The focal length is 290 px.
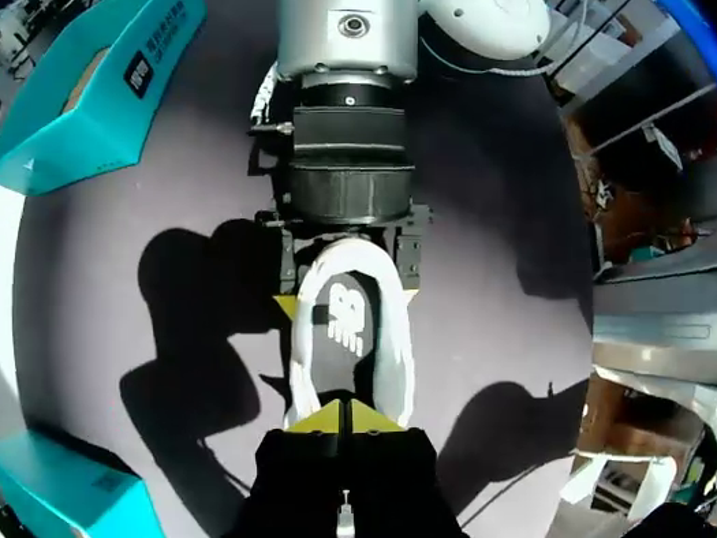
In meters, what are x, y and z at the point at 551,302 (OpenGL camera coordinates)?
(0.253, -0.039, -0.317)

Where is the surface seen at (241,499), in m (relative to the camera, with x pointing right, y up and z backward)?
(-0.137, -0.268, -0.238)

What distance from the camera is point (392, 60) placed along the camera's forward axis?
0.487 feet

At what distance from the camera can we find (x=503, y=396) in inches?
11.52

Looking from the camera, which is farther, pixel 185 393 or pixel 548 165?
pixel 548 165

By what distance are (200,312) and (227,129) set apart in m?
0.220

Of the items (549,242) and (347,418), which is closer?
(347,418)

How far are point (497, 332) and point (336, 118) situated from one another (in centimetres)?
27.8

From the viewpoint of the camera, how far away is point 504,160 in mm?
337

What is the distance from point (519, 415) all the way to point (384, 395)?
0.716 feet

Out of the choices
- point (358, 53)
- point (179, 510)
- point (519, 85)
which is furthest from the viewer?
point (519, 85)

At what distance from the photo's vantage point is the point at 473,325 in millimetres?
299

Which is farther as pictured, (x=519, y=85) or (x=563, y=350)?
(x=519, y=85)

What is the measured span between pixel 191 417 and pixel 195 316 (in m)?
0.115

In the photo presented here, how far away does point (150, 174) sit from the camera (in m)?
0.279

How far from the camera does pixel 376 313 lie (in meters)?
0.250

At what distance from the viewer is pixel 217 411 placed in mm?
254

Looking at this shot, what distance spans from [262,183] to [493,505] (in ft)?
1.700

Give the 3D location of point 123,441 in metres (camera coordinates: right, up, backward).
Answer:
(-0.300, -0.214, -0.225)

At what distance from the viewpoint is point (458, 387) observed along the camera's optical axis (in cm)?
28.8

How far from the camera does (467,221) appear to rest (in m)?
0.315

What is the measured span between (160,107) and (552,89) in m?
2.059

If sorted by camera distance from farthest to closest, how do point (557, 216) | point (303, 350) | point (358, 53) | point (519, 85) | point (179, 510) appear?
1. point (519, 85)
2. point (557, 216)
3. point (179, 510)
4. point (303, 350)
5. point (358, 53)
